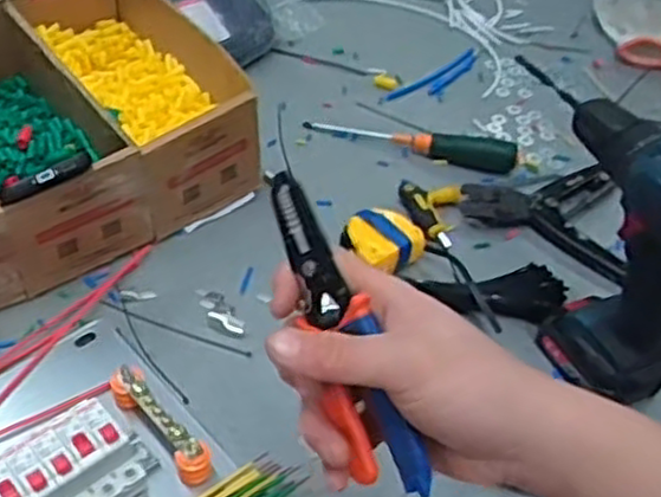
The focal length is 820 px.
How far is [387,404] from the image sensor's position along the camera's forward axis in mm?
381

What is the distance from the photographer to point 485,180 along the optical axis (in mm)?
892

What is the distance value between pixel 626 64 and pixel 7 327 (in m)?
0.868

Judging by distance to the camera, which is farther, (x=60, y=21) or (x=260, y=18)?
(x=260, y=18)

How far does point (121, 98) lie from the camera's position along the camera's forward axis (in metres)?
0.847

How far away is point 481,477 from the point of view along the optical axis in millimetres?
399

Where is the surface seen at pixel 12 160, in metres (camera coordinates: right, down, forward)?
(-0.310, -0.086, 0.768)

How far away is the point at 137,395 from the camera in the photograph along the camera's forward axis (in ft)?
1.976

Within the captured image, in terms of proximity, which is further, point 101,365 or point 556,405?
point 101,365

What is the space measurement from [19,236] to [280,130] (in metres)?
0.355

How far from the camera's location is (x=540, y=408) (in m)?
0.368

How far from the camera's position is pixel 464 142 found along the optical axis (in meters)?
0.917

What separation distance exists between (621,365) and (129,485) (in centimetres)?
39.3

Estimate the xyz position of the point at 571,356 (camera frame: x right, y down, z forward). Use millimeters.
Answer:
(199, 91, 703)

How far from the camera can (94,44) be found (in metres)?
0.923

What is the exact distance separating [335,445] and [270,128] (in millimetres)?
590

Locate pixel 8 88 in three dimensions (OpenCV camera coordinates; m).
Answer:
(-0.365, -0.182, 0.896)

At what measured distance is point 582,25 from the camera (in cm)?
119.4

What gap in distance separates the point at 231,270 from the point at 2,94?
0.363 metres

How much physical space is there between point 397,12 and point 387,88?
0.249 meters

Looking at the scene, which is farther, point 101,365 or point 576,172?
point 576,172

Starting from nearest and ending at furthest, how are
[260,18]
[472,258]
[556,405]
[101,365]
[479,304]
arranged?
[556,405] → [101,365] → [479,304] → [472,258] → [260,18]

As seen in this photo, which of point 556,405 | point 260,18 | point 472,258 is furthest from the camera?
point 260,18
